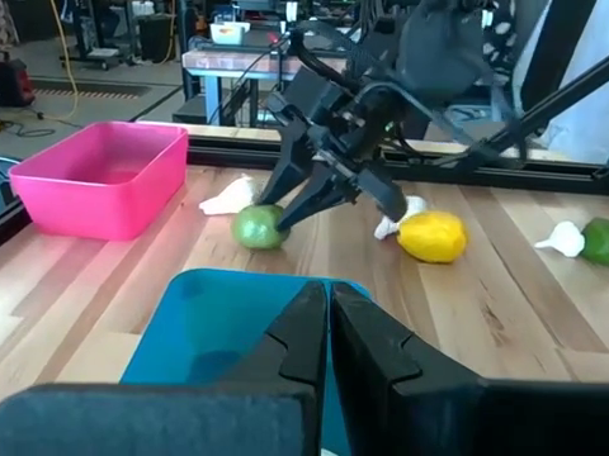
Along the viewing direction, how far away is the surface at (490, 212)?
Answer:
0.515 metres.
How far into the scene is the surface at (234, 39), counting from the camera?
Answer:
1.641 metres.
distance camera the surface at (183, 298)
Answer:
0.266 metres.
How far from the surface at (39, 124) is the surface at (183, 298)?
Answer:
3.849 metres.
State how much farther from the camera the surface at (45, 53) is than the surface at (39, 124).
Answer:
1.662 metres.
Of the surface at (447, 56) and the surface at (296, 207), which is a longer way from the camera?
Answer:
The surface at (296, 207).
